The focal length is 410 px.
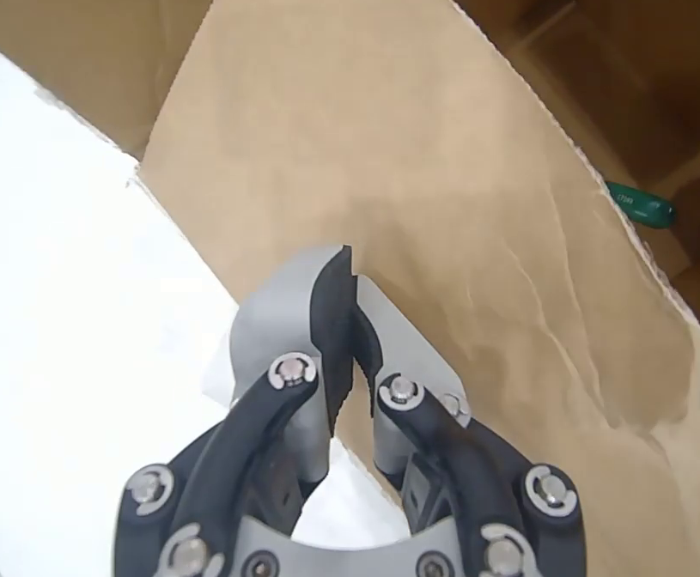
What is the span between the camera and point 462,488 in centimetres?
7.0

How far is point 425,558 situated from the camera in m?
0.064

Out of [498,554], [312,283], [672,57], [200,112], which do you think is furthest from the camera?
[672,57]

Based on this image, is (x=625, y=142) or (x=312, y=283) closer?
(x=312, y=283)

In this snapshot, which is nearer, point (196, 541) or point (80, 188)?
point (196, 541)

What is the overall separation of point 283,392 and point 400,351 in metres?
0.035

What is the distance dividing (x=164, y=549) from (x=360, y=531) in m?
0.302

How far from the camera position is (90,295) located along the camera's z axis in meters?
0.335

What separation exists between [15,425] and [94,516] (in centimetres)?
10.3

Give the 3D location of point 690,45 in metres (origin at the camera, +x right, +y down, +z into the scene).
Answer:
(0.216, -0.154, 0.242)

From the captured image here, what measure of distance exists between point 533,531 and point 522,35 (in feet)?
1.125

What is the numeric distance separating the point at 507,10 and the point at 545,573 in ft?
1.054

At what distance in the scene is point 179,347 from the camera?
1.081 ft

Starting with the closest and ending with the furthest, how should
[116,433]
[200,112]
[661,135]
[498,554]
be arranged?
1. [498,554]
2. [200,112]
3. [661,135]
4. [116,433]

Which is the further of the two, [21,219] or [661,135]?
[21,219]

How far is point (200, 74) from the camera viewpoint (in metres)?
0.146

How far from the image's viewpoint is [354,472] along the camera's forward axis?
0.320 metres

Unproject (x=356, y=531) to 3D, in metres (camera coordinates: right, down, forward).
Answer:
(0.005, 0.190, 0.320)

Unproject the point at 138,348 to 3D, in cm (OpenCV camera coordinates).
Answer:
(-17.2, 4.9, 33.2)

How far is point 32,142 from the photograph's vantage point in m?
0.336

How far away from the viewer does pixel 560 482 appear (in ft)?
0.242

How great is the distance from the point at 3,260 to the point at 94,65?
300mm

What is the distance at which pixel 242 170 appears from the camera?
0.149 m
